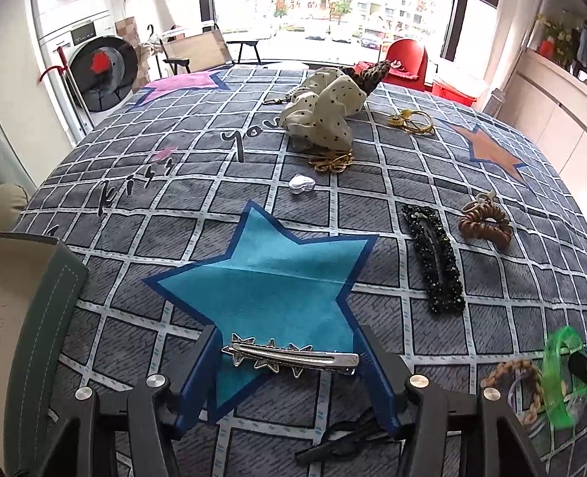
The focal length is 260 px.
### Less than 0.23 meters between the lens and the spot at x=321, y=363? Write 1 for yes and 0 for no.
1

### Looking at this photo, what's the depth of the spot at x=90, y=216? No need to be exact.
0.17 meters.

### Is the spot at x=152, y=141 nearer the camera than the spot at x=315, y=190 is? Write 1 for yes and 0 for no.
0

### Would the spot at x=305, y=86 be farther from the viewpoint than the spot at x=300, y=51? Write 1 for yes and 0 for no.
0

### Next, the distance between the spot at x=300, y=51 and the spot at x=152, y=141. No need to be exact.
1.90 meters.

